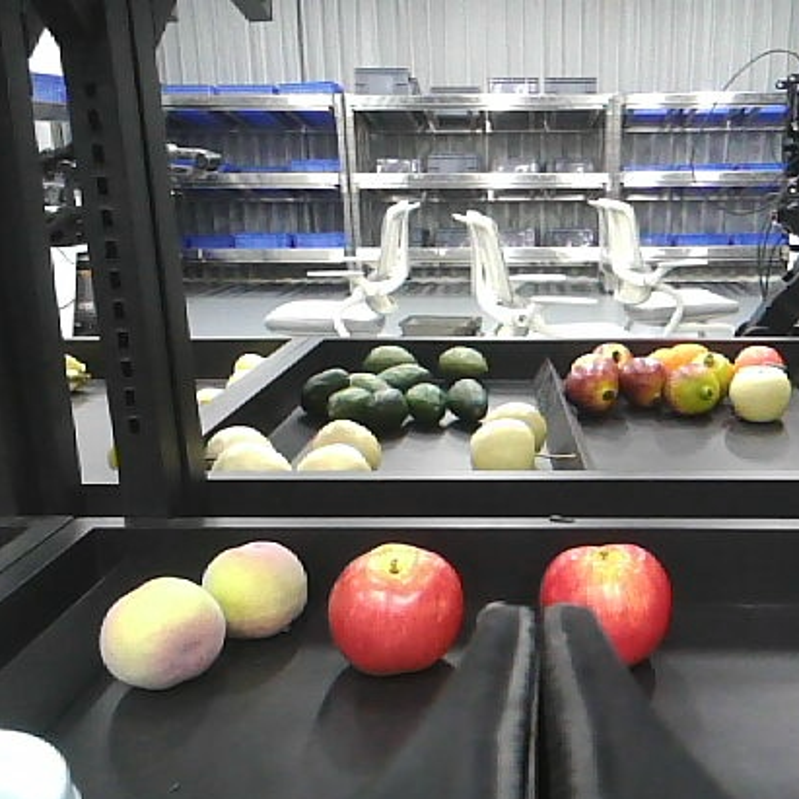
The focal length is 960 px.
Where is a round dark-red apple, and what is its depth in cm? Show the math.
Pixel: (621, 582)
Endpoints: (561, 554), (668, 629)
Size in the image = sqrt((668 - 561)^2 + (629 - 554)^2) = 131 px
Real size ≈ 9.5 cm
Distance = focal length * real size / size in the image = 960 * 9.5 / 131 = 69.6 cm
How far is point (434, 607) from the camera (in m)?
0.685
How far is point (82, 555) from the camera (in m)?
0.789
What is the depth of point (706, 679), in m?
0.703
